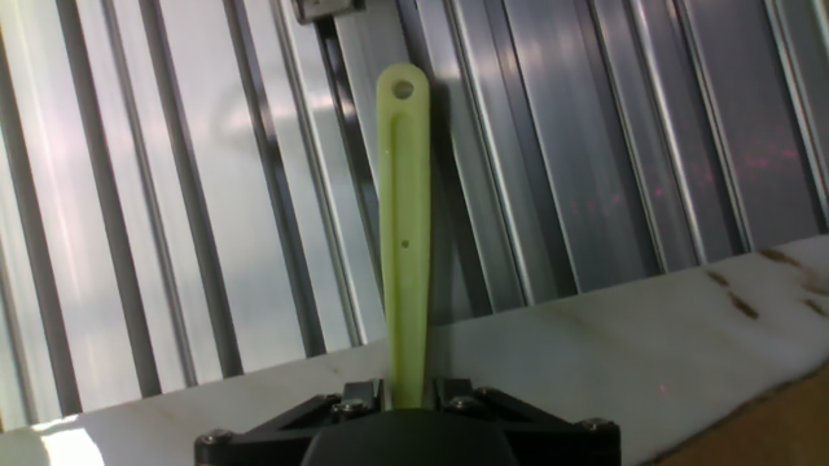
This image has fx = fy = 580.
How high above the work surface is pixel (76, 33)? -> 0 millimeters.
